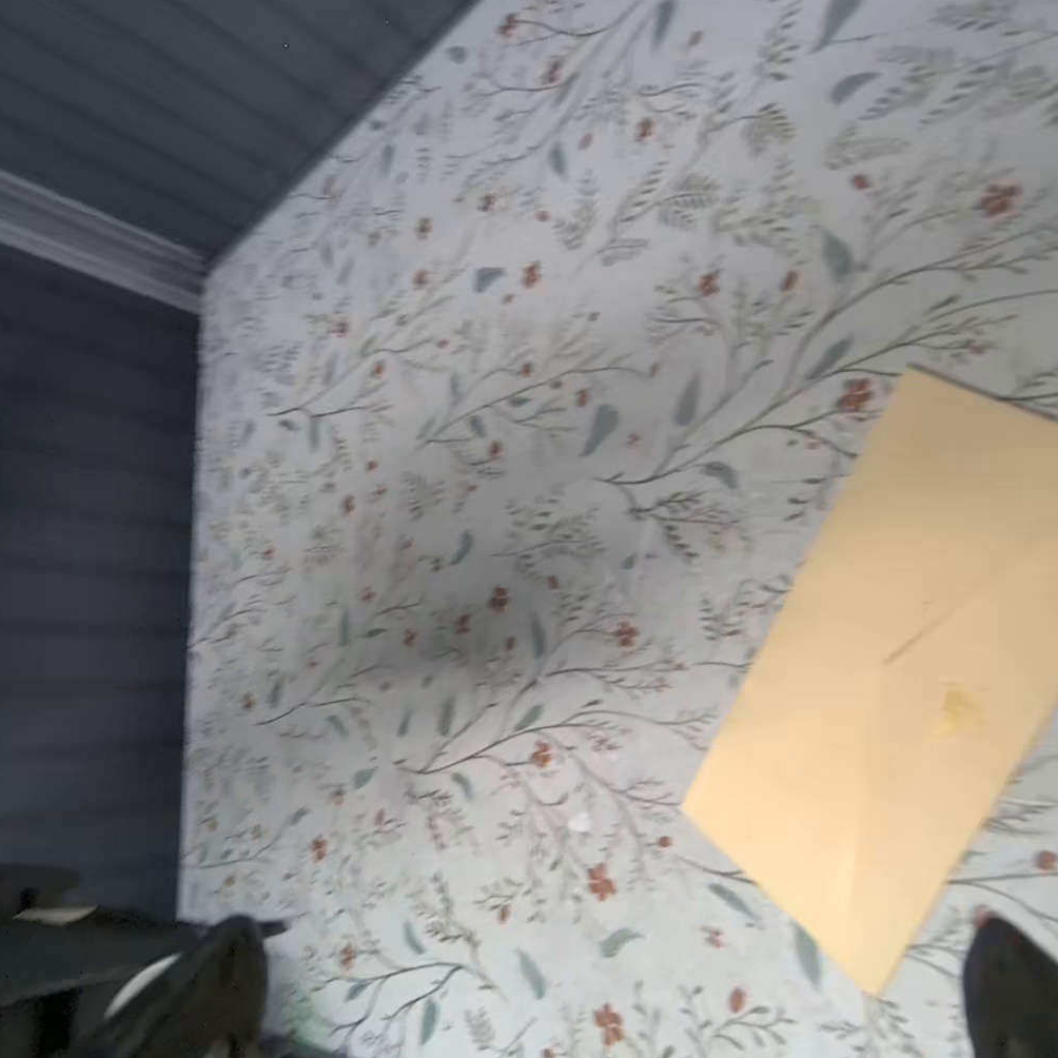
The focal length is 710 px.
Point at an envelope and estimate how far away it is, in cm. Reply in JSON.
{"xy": [993, 524], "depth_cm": 27.8}
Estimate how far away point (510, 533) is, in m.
0.45
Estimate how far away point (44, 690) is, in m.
0.69
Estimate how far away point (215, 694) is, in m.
0.68
